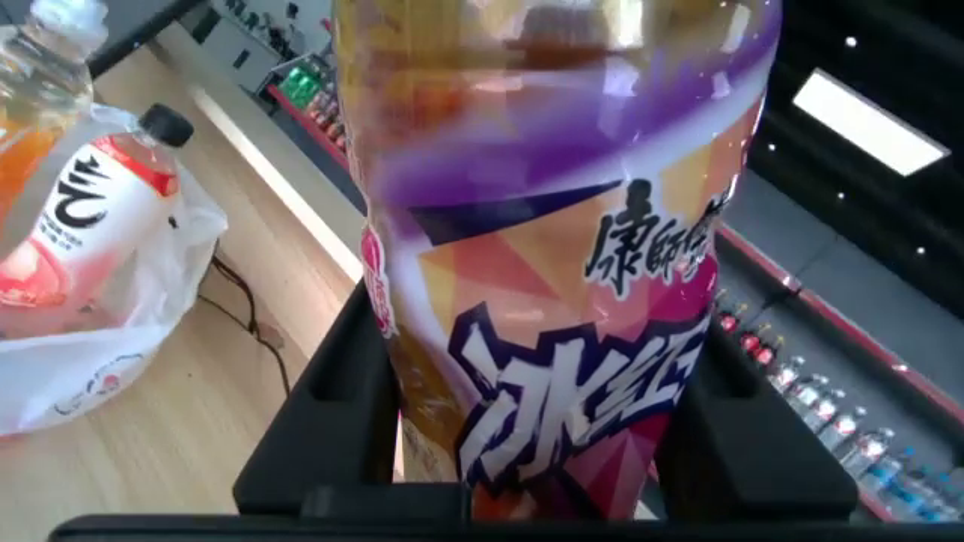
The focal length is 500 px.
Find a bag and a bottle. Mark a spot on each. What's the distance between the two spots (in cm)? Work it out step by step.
Bag: at (68, 368), depth ≈ 32.6 cm
Bottle: at (112, 196), depth ≈ 32.7 cm
Gap in the image plane ≈ 11.6 cm
Depth gap = 32.7 - 32.6 = 0.1 cm
Total distance = √(gap in the image plane² + depth gap²) = √(11.6² + 0.1²) = 11.6 cm
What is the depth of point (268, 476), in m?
0.068
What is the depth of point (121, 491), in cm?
33.1
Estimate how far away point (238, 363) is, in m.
0.516
